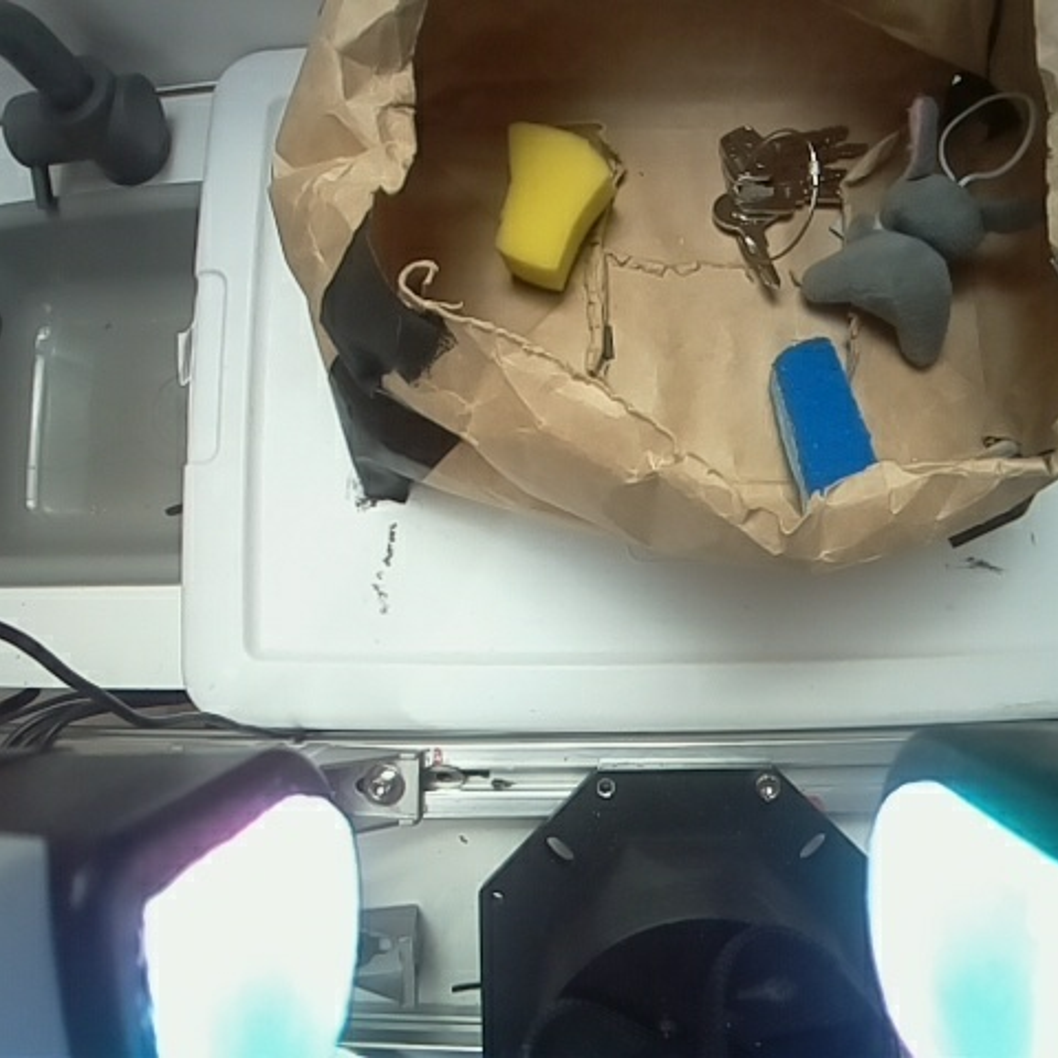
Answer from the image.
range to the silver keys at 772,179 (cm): 29.9
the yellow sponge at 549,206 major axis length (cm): 6.1
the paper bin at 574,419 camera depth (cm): 16.9
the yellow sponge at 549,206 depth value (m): 0.269
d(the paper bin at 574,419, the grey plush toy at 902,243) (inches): 6.8
